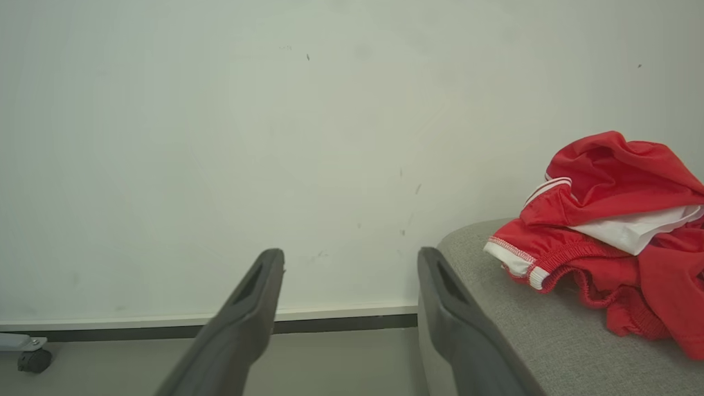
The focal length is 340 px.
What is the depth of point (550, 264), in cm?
30.5
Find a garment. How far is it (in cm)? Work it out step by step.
Position in the image: (625, 225)
Edge pixels: (607, 317), (686, 169)
Size in the image = √((686 - 607)² + (317 - 169)²) = 168 px
Physical size ≈ 14.4 cm
Depth = focal length × physical size / size in the image = 340 × 14.4 / 168 = 29.1 cm
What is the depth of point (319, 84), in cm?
56.1
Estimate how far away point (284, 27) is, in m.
0.522
